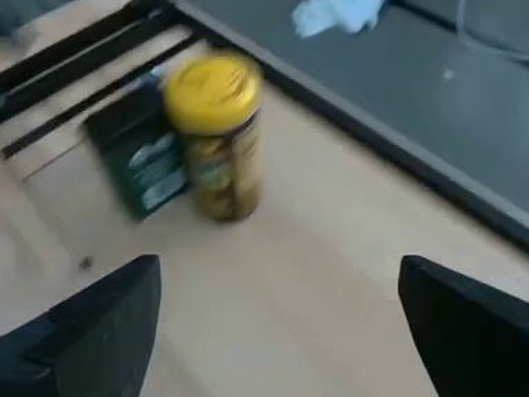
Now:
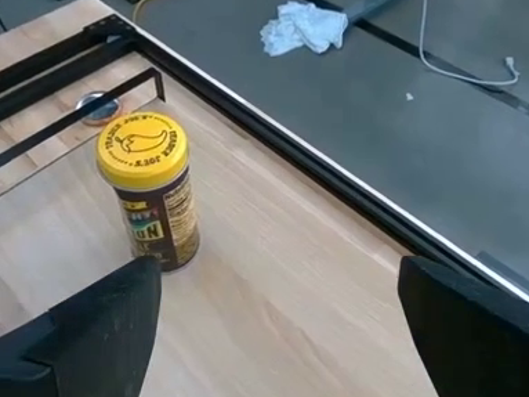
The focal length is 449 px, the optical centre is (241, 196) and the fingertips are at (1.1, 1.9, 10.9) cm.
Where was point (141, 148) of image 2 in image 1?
[212, 89]
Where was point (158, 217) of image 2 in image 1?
[226, 163]
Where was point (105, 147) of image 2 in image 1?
[176, 90]
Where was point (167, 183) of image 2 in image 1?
[238, 125]
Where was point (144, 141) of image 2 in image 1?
[215, 82]
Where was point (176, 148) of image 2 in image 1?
[245, 89]
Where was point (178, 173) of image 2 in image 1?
[248, 115]
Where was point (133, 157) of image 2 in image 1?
[204, 98]
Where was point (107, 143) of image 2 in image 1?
[177, 86]
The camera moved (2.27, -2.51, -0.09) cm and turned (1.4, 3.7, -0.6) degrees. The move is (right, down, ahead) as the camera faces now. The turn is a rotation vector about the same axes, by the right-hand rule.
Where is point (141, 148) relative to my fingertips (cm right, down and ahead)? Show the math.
Same point in image 1: (212, 89)
Lens distortion: small
Corrected for the turn = (212, 89) rotated by (-1.4, -3.7, 0.6) degrees = (184, 99)
Parallax in y = 99 - 148 = -49 px
Pixels from centre = 99 - 196 = -97 px
Depth = (focal length · move down - pixels from centre · move ahead) / parallax = (449 · (-2.51) - (-97) · (-0.09)) / (-49) = (-1126.99 - 8.73) / (-49) = -1135.72 / (-49) = 23.2 cm
Right of the camera = (x - centre x) · depth / focal length = (141 - 241) · 23.2 / 449 = -5.2 cm
Down from the camera = (y - centre y) · depth / focal length = (148 - 196) · 23.2 / 449 = -2.5 cm
Offset = (right, down, depth) - fingertips = (-5.2, -2.5, 23.2) - (1.1, 1.9, 10.9) = (-6.3, -4.4, 12.3) cm
Between the fingers? no
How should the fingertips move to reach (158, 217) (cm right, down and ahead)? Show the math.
Same point in image 1: (226, 163)
Lens distortion: small
Corrected for the turn = (226, 163) rotated by (-1.4, -3.7, 0.6) degrees = (197, 174)
Parallax in y = 174 - 217 = -43 px
Pixels from centre = 174 - 196 = -22 px
Depth = (focal length · move down - pixels from centre · move ahead) / parallax = (449 · (-2.51) - (-22) · (-0.09)) / (-43) = (-1126.99 - 1.98) / (-43) = -1128.97 / (-43) = 26.3 cm
Right of the camera = (x - centre x) · depth / focal length = (158 - 241) · 26.3 / 449 = -4.9 cm
Down from the camera = (y - centre y) · depth / focal length = (217 - 196) · 26.3 / 449 = 1.2 cm
Offset = (right, down, depth) - fingertips = (-4.9, 1.2, 26.3) - (1.1, 1.9, 10.9) = (-6.0, -0.7, 15.4) cm
Between the fingers? no
